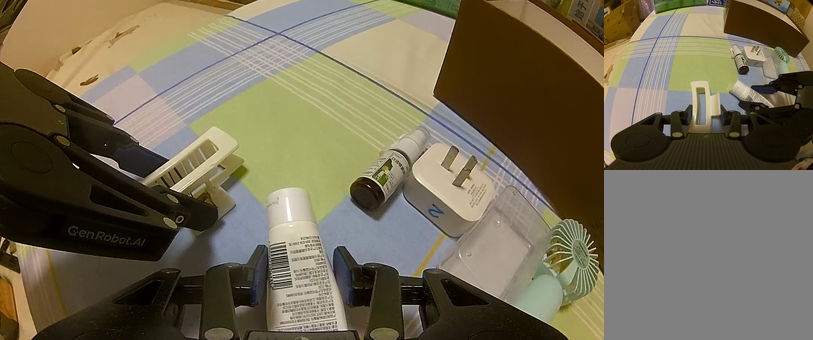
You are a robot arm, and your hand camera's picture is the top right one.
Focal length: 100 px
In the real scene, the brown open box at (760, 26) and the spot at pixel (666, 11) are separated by 408 mm, point to point.
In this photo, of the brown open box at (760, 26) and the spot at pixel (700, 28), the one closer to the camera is the brown open box at (760, 26).
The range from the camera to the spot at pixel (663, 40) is 248 mm.
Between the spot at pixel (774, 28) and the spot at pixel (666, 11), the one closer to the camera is the spot at pixel (774, 28).
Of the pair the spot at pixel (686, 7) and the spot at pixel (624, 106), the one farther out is the spot at pixel (686, 7).
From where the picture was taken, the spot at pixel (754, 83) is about 206 mm away.
